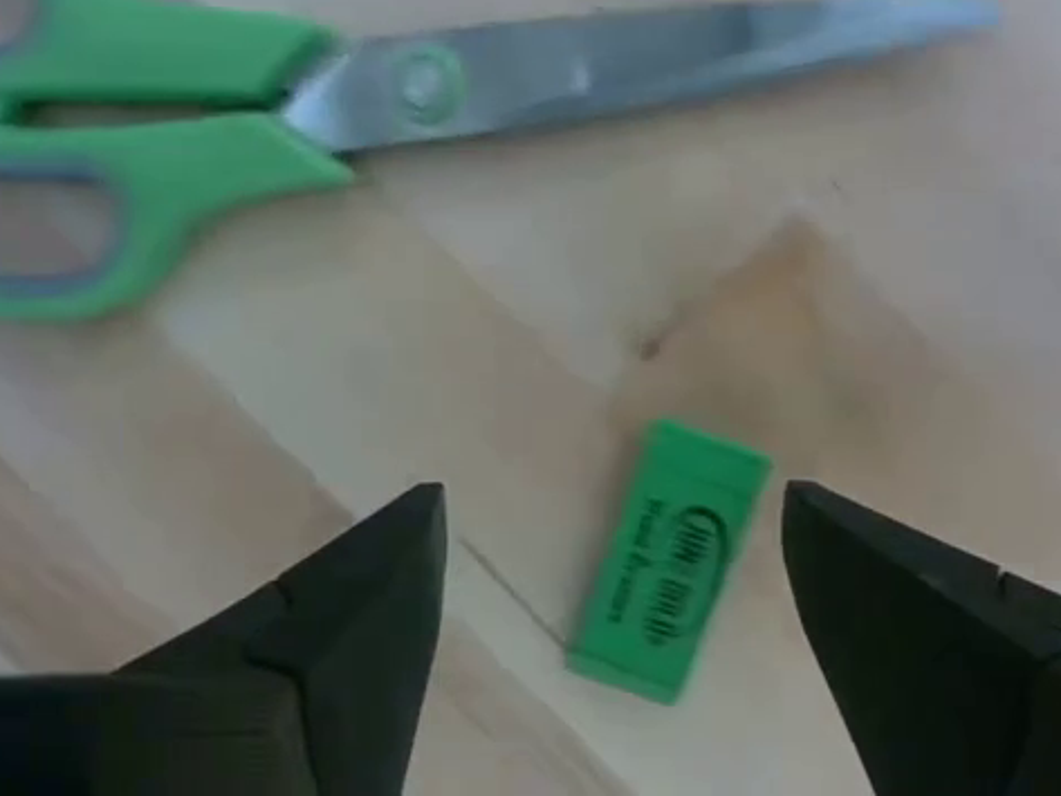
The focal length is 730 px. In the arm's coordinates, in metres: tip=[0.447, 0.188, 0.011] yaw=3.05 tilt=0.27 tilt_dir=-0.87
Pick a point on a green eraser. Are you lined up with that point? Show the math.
Green eraser: at (669, 559)
Where the gripper would land: (648, 490)
Gap right in the picture ~ 0.003 m
Gap up in the picture ~ -0.012 m
Picture right, in the arm's axes = (cos(yaw), sin(yaw)) = (cos(3.05), sin(3.05)) = (-0.996, 0.091)
Picture up, in the arm's axes = (-sin(yaw), cos(yaw)) = (-0.091, -0.996)
Move = gap right * picture right + gap up * picture up = 0.003 * (-0.996, 0.091) + (-0.012) * (-0.091, -0.996) = (-0.002, 0.012) m
Goal = tip + move = (0.447, 0.188) + (-0.002, 0.012) = (0.445, 0.200) m
Length of the move = sqrt((-0.002)**2 + 0.012**2) = 0.012 m
Lined up (within 0.02 m)? 0.012 < 0.02, so yes
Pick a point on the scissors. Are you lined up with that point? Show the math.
Scissors: at (144, 124)
Where the gripper would land: (648, 490)
Gap right in the picture ~ -0.088 m
Gap up in the picture ~ 0.060 m
Picture right, in the arm's axes = (cos(yaw), sin(yaw)) = (cos(3.05), sin(3.05)) = (-0.996, 0.091)
Picture up, in the arm's axes = (-sin(yaw), cos(yaw)) = (-0.091, -0.996)
Move = gap right * picture right + gap up * picture up = -0.088 * (-0.996, 0.091) + 0.060 * (-0.091, -0.996) = (0.082, -0.068) m
Goal = tip + move = (0.447, 0.188) + (0.082, -0.068) = (0.529, 0.120) m
Length of the move = sqrt(0.082**2 + (-0.068)**2) = 0.107 m
Lined up (within 0.02 m)? 0.107 >= 0.02, so no
